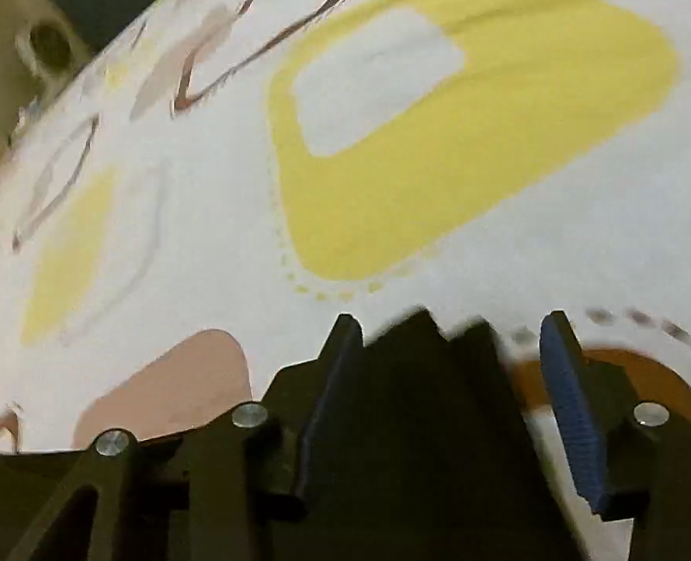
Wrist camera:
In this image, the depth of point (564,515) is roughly 10.4 centimetres.
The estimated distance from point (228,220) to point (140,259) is 9.5 centimetres.
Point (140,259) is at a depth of 31.0 centimetres.
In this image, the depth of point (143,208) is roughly 34.9 centimetres.
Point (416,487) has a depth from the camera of 12.9 centimetres.
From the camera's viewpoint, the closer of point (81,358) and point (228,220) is point (228,220).
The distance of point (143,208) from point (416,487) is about 30.4 centimetres.
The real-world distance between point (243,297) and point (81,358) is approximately 17.9 centimetres.
